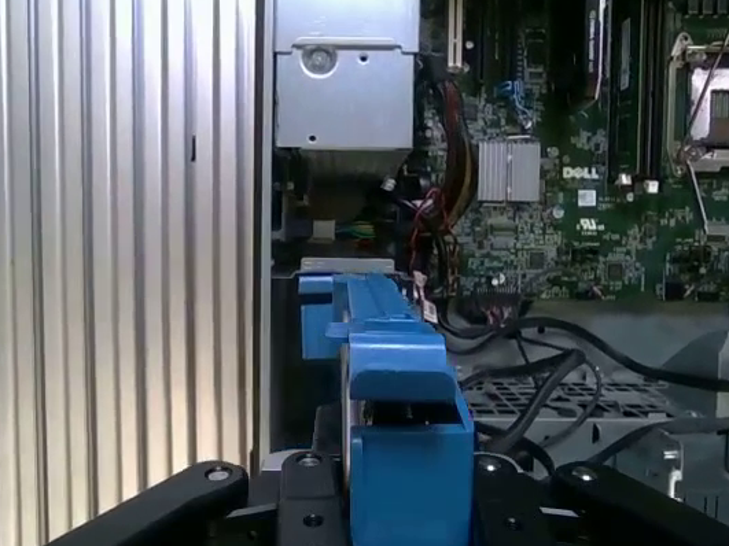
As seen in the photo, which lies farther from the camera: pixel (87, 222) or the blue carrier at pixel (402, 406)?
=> Pixel (87, 222).
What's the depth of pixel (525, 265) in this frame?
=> ~40.2 centimeters.
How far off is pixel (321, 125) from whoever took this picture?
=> ~24.4 centimeters.
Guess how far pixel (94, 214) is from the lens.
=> ~39.2 centimeters.
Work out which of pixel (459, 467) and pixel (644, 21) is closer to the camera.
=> Pixel (459, 467).
